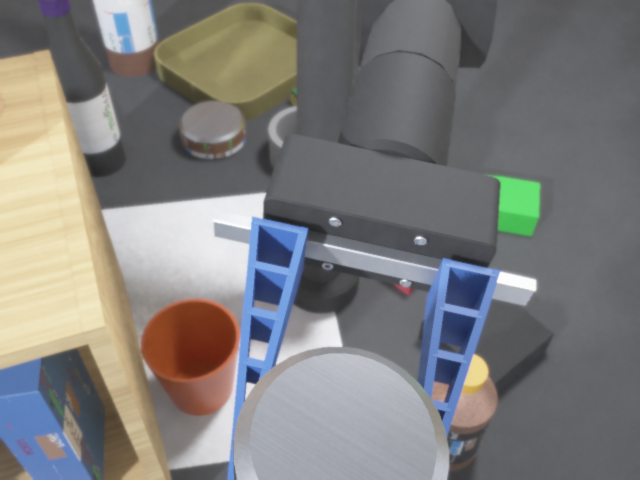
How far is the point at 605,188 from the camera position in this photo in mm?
859

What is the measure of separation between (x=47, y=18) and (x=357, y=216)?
1.917 ft

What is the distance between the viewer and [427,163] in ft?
0.926

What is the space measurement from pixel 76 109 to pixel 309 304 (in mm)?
350

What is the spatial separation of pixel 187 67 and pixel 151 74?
53mm

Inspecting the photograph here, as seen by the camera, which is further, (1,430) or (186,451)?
(186,451)

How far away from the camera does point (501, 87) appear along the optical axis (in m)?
0.996

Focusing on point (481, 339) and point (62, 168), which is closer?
point (62, 168)

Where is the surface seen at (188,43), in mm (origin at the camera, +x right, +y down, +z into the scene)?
(-201, -300, 1044)

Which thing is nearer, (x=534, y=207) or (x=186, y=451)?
(x=186, y=451)

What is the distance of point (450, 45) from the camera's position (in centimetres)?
33.5

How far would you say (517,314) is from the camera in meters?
0.692

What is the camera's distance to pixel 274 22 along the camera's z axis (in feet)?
3.548

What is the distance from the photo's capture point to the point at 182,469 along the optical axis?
613 mm

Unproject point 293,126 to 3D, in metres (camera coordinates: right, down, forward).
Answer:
(-0.035, -0.149, 0.895)

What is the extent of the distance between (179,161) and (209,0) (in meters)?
0.400

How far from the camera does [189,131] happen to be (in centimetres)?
86.8

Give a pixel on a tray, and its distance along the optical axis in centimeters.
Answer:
(233, 59), 102.9 centimeters

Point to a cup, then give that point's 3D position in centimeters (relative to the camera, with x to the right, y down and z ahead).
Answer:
[193,353], at (-12.4, 11.2, 67.2)
